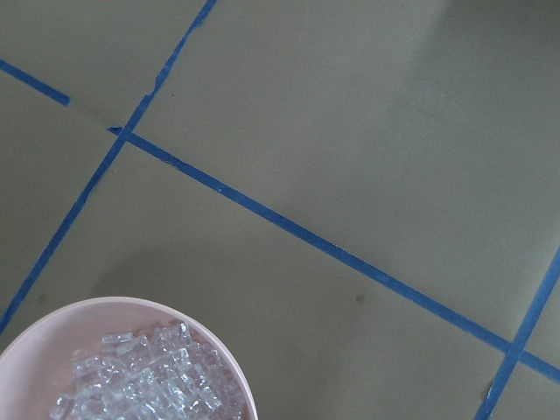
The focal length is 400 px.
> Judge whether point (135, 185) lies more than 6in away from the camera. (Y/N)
Y
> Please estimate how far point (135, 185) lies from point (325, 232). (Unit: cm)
about 18.8cm
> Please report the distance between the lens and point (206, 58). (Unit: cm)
about 40.8cm
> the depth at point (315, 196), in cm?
about 37.5cm
